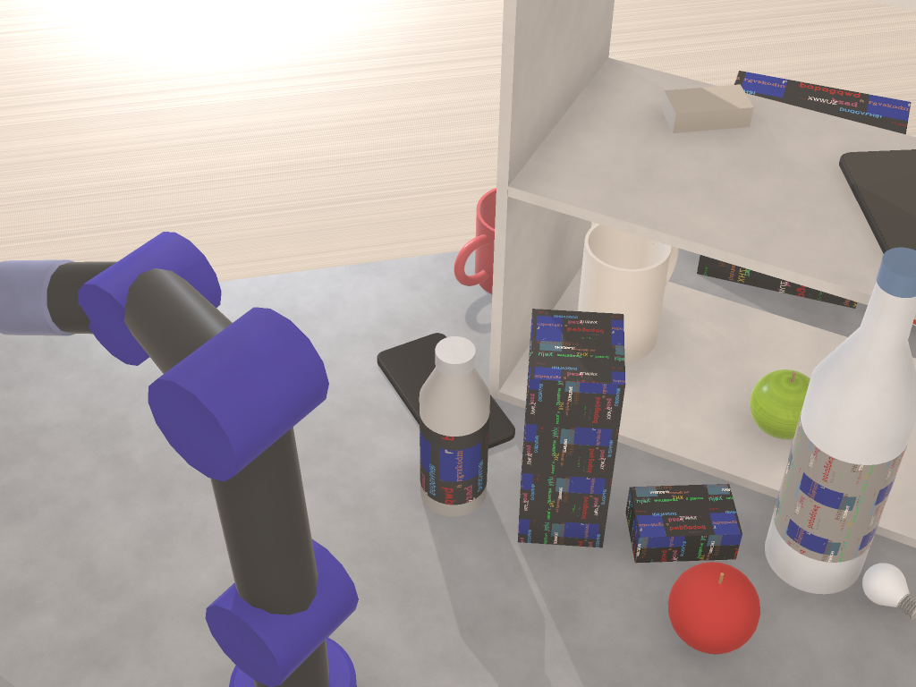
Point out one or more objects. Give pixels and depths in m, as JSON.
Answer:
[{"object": "bottle", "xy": [849, 442], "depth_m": 0.898}]

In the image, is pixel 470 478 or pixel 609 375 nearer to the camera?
pixel 609 375

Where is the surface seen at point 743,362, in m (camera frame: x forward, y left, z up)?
(1.184, -0.258, -0.017)

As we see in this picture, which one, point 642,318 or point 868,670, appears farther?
point 642,318

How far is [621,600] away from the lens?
3.300 ft

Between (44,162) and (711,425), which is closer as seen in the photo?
(711,425)

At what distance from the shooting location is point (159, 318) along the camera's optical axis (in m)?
0.810

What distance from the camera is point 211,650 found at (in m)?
0.969

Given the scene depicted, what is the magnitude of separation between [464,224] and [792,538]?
2.661 feet

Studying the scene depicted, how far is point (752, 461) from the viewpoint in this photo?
1.098 m

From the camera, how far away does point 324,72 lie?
4.940 ft

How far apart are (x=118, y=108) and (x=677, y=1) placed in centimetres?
65.8

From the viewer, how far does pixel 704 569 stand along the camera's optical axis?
37.65 inches

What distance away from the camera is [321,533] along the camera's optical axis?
1.050m

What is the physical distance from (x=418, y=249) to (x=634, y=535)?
76.2cm

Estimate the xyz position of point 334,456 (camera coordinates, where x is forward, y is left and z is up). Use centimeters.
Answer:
(110.9, 10.5, -9.6)

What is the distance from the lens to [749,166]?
1.023 metres

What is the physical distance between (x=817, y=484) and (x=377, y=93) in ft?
2.625
